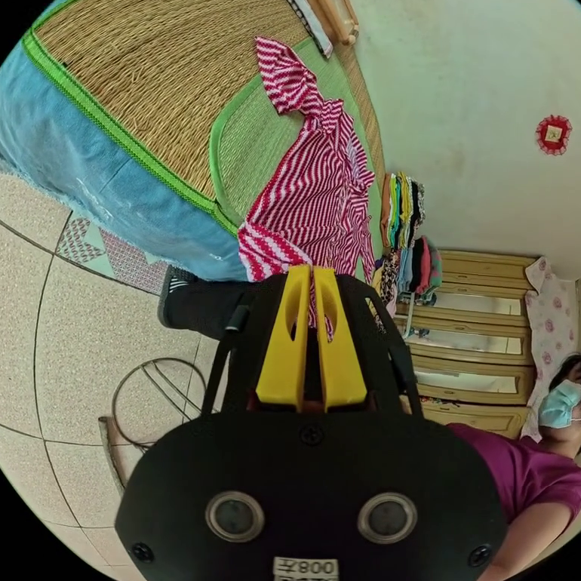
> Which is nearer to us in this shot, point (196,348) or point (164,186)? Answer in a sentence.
Point (164,186) is closest.
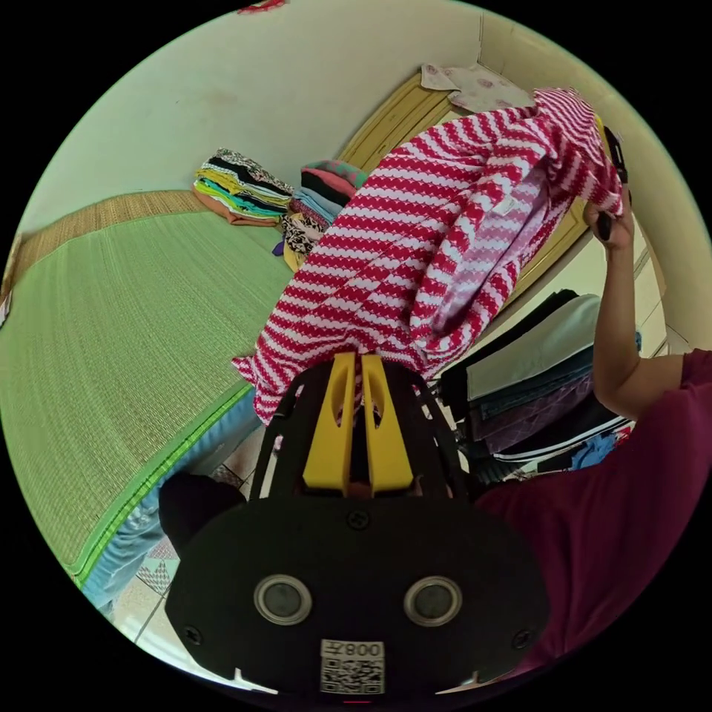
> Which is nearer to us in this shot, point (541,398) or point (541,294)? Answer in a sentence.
Point (541,398) is closest.
